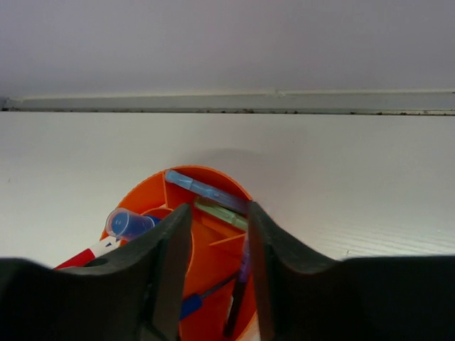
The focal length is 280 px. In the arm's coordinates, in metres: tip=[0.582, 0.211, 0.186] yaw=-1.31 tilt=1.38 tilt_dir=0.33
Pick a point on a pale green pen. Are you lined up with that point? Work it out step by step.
Pale green pen: at (222, 212)
Going straight down, the gripper lands at: (276, 260)
Gap right in the image ≈ -0.026 m
Gap up in the image ≈ 0.027 m
Image right, in the arm's axes = (cos(yaw), sin(yaw)) = (cos(-1.31), sin(-1.31)) = (0.258, -0.966)
Image up, in the arm's axes = (-sin(yaw), cos(yaw)) = (0.966, 0.258)
Move = gap right × image right + gap up × image up = -0.026 × (0.258, -0.966) + 0.027 × (0.966, 0.258) = (0.019, 0.032) m
Target = tip + move = (0.582, 0.211) + (0.019, 0.032) = (0.601, 0.243) m
Distance to move = √(0.019² + 0.032²) = 0.037 m
Lined up (within 0.02 m)? 0.037 ≥ 0.02, so no
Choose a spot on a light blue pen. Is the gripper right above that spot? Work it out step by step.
Light blue pen: at (202, 187)
Going straight down, the gripper lands at: (276, 260)
Gap right in the image ≈ -0.035 m
Gap up in the image ≈ 0.042 m
Image right, in the arm's axes = (cos(yaw), sin(yaw)) = (cos(-1.31), sin(-1.31)) = (0.258, -0.966)
Image up, in the arm's axes = (-sin(yaw), cos(yaw)) = (0.966, 0.258)
Move = gap right × image right + gap up × image up = -0.035 × (0.258, -0.966) + 0.042 × (0.966, 0.258) = (0.032, 0.045) m
Target = tip + move = (0.582, 0.211) + (0.032, 0.045) = (0.614, 0.256) m
Distance to move = √(0.032² + 0.045²) = 0.055 m
Lined up (within 0.02 m)? 0.055 ≥ 0.02, so no
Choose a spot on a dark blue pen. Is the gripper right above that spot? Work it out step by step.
Dark blue pen: at (190, 305)
Going straight down, the gripper lands at: (276, 260)
Gap right in the image ≈ -0.040 m
Gap up in the image ≈ -0.043 m
Image right, in the arm's axes = (cos(yaw), sin(yaw)) = (cos(-1.31), sin(-1.31)) = (0.258, -0.966)
Image up, in the arm's axes = (-sin(yaw), cos(yaw)) = (0.966, 0.258)
Move = gap right × image right + gap up × image up = -0.040 × (0.258, -0.966) + (-0.043) × (0.966, 0.258) = (-0.052, 0.028) m
Target = tip + move = (0.582, 0.211) + (-0.052, 0.028) = (0.530, 0.239) m
Distance to move = √((-0.052)² + 0.028²) = 0.059 m
Lined up (within 0.02 m)? 0.059 ≥ 0.02, so no
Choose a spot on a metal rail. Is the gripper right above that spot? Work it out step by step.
Metal rail: at (227, 102)
Going straight down, the gripper lands at: (276, 260)
Gap right in the image ≈ -0.045 m
Gap up in the image ≈ 0.204 m
Image right, in the arm's axes = (cos(yaw), sin(yaw)) = (cos(-1.31), sin(-1.31)) = (0.258, -0.966)
Image up, in the arm's axes = (-sin(yaw), cos(yaw)) = (0.966, 0.258)
Move = gap right × image right + gap up × image up = -0.045 × (0.258, -0.966) + 0.204 × (0.966, 0.258) = (0.185, 0.096) m
Target = tip + move = (0.582, 0.211) + (0.185, 0.096) = (0.767, 0.307) m
Distance to move = √(0.185² + 0.096²) = 0.208 m
Lined up (within 0.02 m)? 0.208 ≥ 0.02, so no
